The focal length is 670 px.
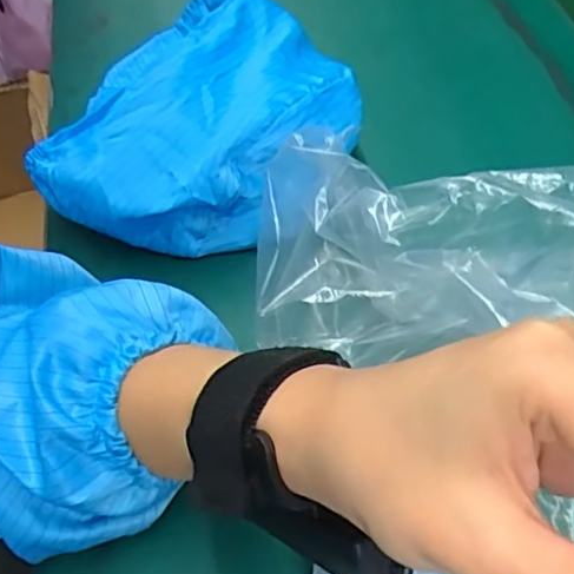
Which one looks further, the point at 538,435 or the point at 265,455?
the point at 265,455

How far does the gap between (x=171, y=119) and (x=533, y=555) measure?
296 mm

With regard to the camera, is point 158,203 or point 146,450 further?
point 158,203

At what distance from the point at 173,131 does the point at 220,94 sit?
0.044m

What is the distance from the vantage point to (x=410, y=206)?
0.913 feet

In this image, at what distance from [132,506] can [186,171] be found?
0.177 m

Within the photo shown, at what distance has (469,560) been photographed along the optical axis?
156 mm

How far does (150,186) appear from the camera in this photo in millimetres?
359

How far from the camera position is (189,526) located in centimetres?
29.3

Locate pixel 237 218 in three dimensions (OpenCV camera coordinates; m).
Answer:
(-0.028, -0.039, 0.381)

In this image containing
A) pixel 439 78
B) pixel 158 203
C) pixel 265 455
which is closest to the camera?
pixel 265 455

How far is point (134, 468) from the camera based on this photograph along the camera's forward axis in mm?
242

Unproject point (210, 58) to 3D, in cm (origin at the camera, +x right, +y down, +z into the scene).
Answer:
(-4.7, -13.9, 40.8)

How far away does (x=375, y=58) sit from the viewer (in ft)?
2.468

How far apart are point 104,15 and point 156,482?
0.440m

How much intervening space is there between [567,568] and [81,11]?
0.583 metres

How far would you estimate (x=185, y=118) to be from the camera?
1.218 ft

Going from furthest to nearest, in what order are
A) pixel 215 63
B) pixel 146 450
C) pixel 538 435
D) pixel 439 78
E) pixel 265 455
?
pixel 439 78, pixel 215 63, pixel 146 450, pixel 265 455, pixel 538 435

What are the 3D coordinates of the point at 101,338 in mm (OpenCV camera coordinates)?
(-68, 19, 243)

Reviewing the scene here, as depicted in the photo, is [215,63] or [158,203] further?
[215,63]

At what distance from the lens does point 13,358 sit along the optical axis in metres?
0.254

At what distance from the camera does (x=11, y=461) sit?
0.794 feet

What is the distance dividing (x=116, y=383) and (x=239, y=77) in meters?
0.235
